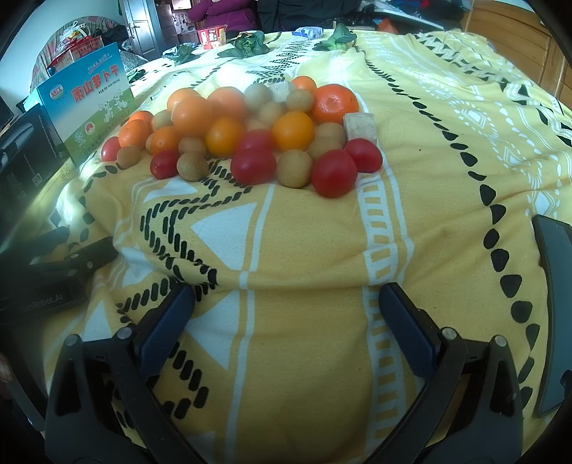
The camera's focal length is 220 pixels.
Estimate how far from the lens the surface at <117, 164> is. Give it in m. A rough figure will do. 0.17
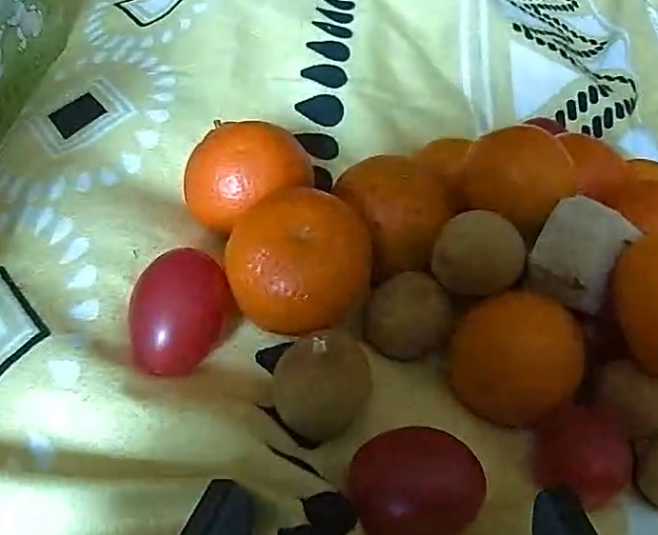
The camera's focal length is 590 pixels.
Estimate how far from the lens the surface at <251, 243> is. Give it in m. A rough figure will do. 0.14
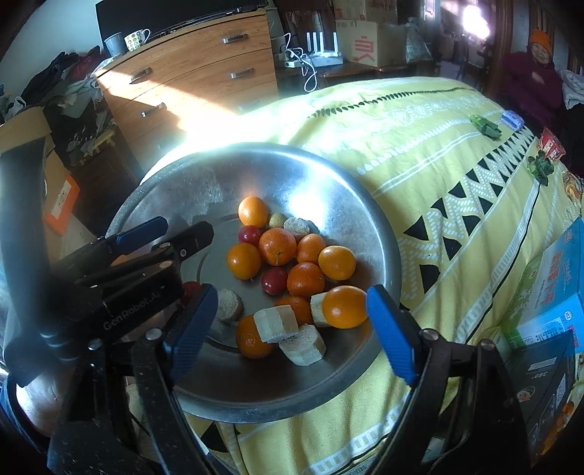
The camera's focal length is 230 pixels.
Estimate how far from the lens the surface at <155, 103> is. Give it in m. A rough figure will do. 0.70
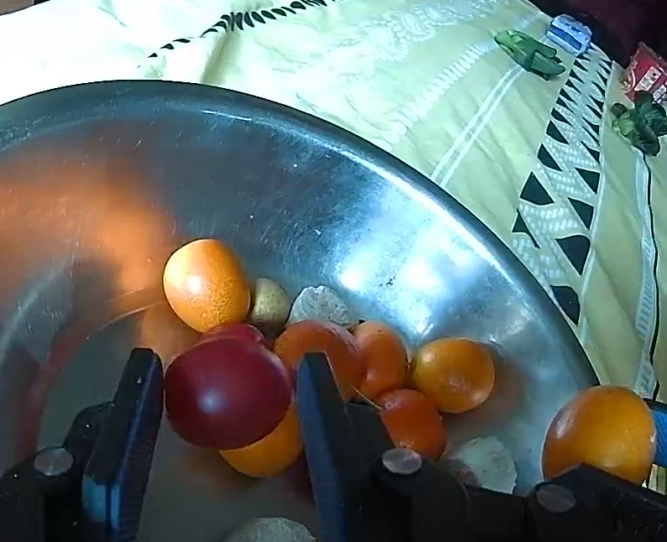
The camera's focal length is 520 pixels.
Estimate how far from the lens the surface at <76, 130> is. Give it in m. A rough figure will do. 0.16
